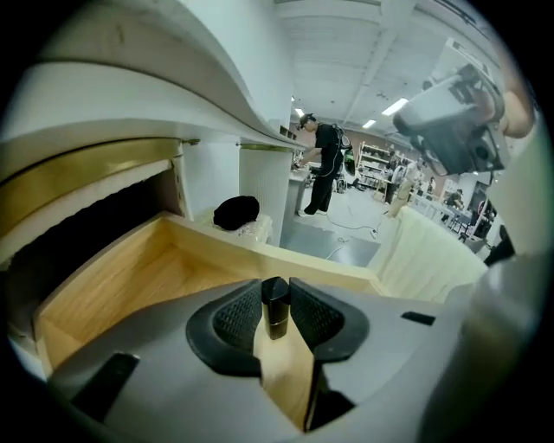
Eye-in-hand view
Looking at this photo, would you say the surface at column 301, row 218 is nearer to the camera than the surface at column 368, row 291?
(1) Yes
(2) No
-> 2
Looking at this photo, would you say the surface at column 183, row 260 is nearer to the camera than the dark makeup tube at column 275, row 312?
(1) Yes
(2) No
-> 2
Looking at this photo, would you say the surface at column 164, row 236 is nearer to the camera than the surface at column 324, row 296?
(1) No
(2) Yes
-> 1
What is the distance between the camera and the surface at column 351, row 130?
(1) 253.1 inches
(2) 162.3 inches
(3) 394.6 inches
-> 2
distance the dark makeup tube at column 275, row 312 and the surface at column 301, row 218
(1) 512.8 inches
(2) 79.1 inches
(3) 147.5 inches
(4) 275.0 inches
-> 2
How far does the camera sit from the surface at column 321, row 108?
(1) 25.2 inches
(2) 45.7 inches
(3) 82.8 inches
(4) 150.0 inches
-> 4
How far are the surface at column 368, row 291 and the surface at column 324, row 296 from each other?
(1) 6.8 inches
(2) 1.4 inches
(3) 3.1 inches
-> 3
